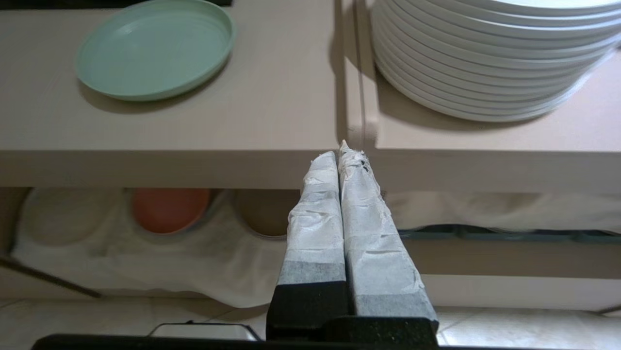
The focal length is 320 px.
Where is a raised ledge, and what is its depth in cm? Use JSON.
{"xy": [485, 131], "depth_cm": 30.9}
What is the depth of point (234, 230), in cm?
70.9
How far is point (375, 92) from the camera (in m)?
0.290
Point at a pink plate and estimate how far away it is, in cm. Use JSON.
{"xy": [169, 208], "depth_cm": 71.8}
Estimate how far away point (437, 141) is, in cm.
30.4
